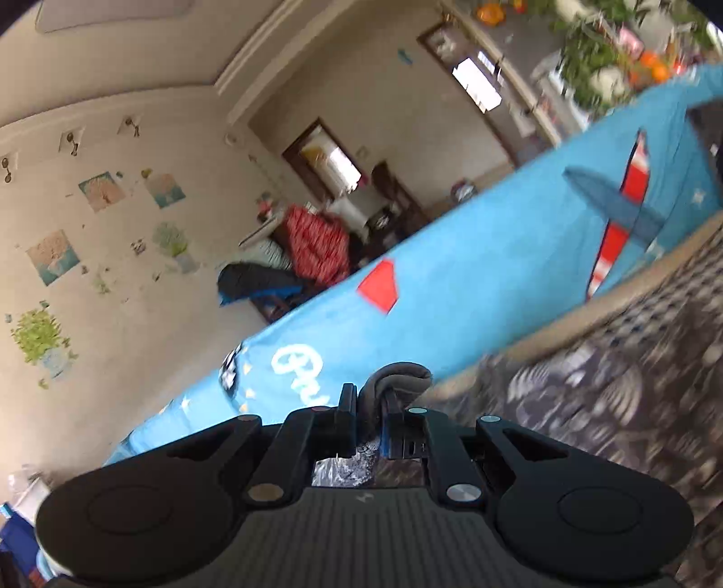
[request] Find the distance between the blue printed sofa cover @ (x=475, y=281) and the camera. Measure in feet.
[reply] 1.2 feet
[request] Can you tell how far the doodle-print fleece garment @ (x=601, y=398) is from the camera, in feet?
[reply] 0.6 feet
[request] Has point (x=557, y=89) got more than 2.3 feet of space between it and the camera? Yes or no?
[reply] yes
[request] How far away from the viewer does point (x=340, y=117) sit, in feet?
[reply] 13.0 feet
